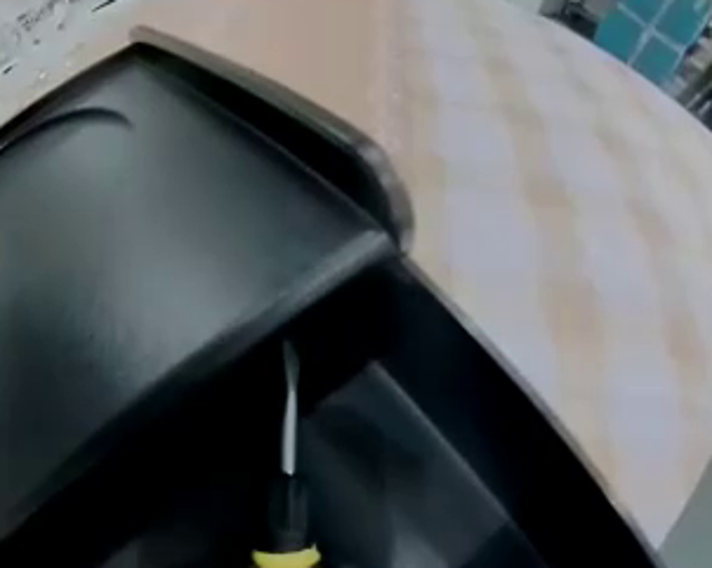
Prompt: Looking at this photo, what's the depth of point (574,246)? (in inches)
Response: 7.1

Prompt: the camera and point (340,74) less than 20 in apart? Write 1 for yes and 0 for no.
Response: 1

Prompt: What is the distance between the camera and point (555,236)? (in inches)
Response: 7.2

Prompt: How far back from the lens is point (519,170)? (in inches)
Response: 8.2

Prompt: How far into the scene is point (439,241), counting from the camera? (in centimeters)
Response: 17.4

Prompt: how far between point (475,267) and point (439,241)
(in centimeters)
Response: 2.0

